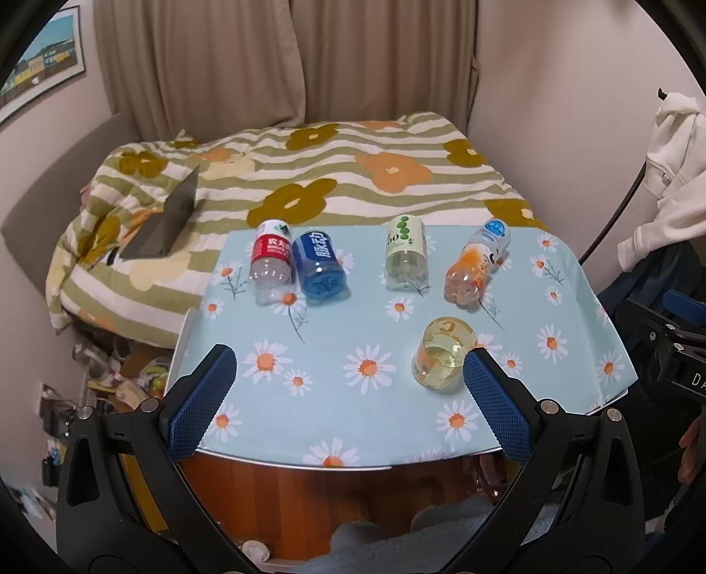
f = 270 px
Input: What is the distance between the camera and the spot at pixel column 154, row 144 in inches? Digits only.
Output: 44.1
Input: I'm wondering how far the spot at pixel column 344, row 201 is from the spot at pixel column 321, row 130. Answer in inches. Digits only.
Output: 25.3
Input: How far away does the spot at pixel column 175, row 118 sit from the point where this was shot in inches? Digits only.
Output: 49.6
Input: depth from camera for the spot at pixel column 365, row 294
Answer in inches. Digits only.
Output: 15.9
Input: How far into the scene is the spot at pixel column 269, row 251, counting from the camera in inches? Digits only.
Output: 15.0
